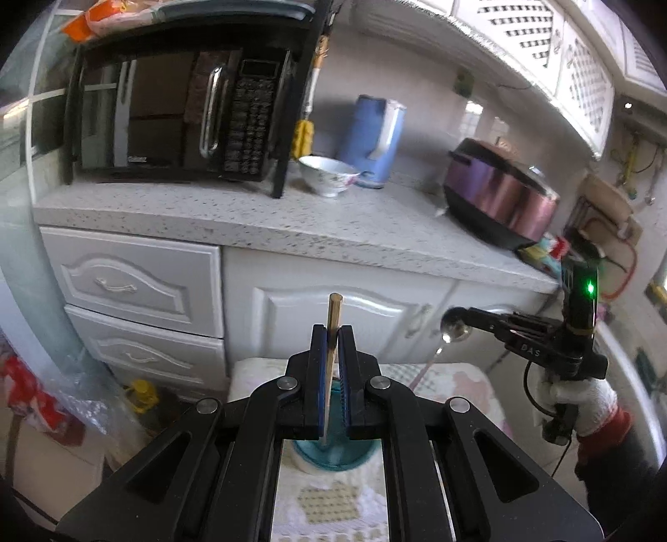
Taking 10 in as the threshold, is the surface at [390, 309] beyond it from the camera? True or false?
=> true
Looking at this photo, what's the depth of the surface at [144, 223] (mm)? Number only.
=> 312
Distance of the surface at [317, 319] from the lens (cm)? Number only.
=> 49.6
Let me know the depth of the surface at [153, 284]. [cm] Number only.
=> 37.8
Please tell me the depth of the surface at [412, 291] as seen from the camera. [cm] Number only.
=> 47.7
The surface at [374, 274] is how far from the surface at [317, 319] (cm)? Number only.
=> 14.5
